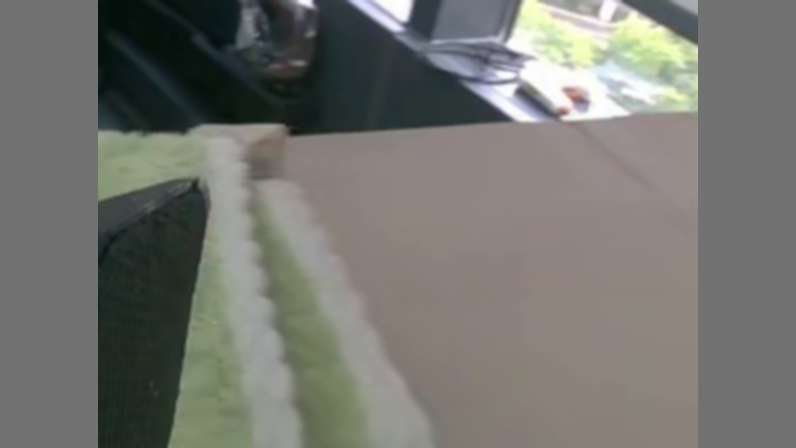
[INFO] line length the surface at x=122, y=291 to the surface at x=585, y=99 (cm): 103.3
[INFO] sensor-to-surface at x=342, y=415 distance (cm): 20.5
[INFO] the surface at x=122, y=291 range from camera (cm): 7.8
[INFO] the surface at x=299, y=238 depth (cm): 26.2
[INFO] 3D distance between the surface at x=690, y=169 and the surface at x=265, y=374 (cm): 26.5
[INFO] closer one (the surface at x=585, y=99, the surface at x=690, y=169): surface at x=690, y=169
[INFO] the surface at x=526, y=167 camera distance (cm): 35.9
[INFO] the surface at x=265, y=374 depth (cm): 21.0
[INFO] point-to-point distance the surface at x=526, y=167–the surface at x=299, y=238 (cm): 13.2
